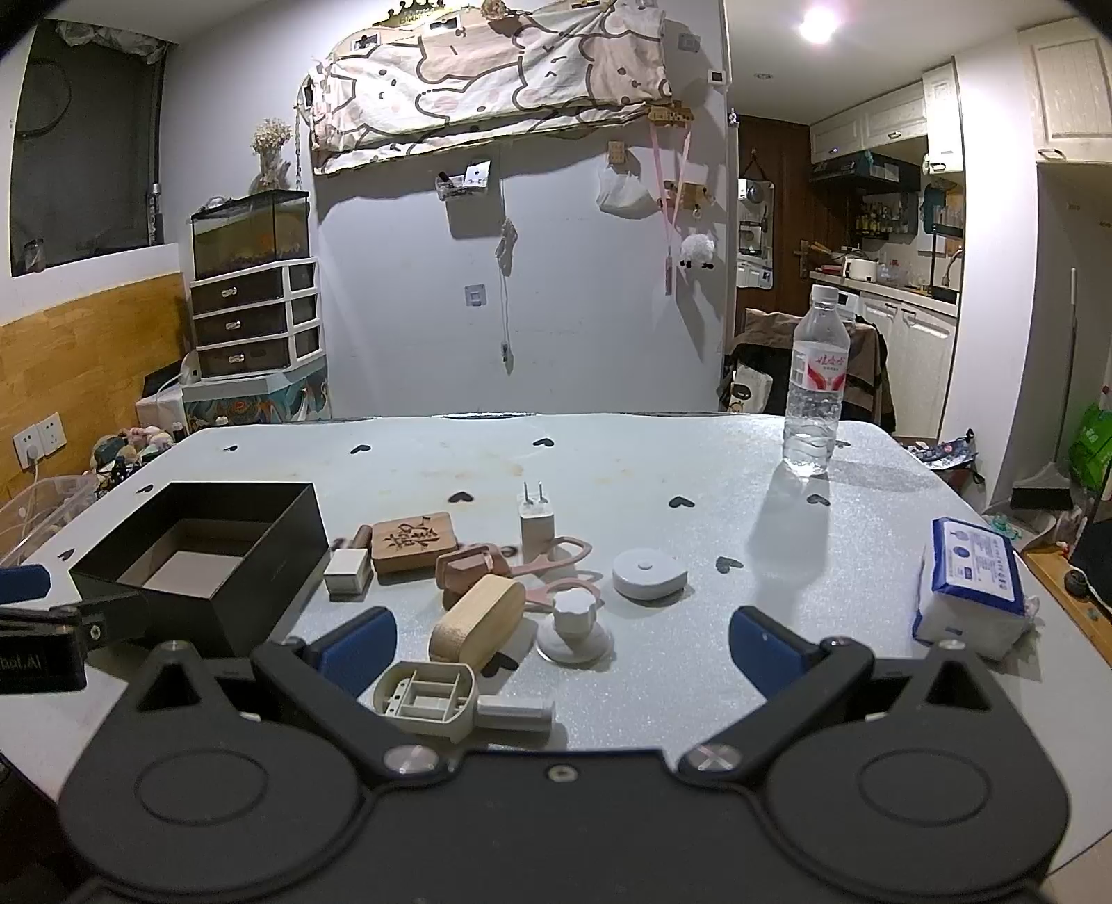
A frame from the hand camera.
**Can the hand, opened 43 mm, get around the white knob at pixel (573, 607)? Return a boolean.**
true

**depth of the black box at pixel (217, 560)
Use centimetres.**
about 42.6 cm

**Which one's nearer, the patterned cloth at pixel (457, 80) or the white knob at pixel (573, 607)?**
the white knob

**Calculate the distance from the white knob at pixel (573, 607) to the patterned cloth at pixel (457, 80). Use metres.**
about 1.332 m

